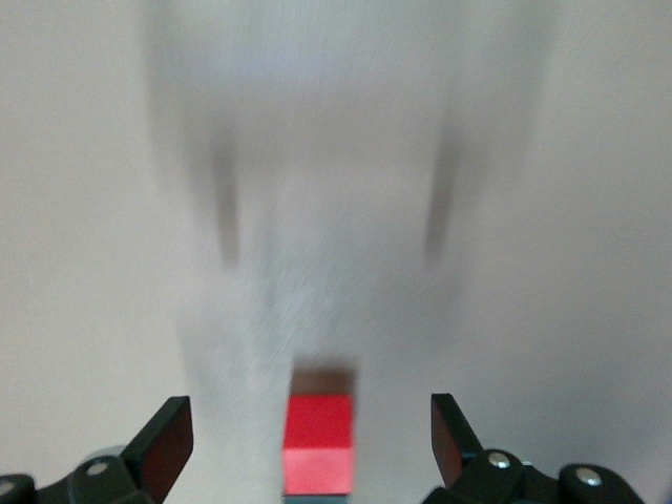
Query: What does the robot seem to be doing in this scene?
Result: positioning to grasp a block
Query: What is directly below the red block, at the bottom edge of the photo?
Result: a dark grey-teal block-like object
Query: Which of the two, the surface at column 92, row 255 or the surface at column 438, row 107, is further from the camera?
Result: surface at column 92, row 255
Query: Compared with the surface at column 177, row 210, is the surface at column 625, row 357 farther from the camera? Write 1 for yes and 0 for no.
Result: 1
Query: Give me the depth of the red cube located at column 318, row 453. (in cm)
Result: 18.2
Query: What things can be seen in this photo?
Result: red block, dark block beneath it, black gripper fingers, pale surface
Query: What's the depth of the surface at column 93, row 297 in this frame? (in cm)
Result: 19.1
